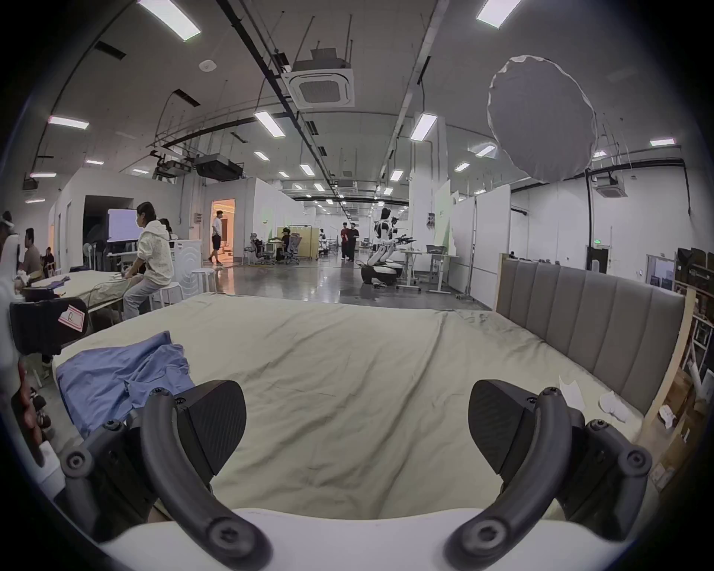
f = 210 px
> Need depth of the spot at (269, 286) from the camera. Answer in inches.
152.8 inches
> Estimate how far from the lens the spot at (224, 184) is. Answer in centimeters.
624.6 centimeters
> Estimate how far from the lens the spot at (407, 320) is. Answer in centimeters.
99.8 centimeters
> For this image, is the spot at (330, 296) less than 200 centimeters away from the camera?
No
